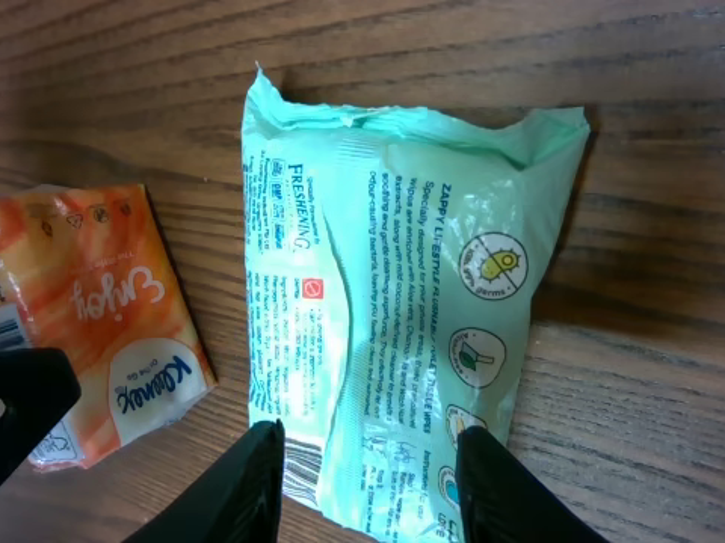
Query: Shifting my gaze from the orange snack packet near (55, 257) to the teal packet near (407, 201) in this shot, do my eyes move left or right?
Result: Right.
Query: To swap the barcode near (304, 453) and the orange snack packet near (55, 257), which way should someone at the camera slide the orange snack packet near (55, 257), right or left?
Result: Right.
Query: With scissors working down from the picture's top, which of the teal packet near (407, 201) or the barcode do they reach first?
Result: The teal packet.
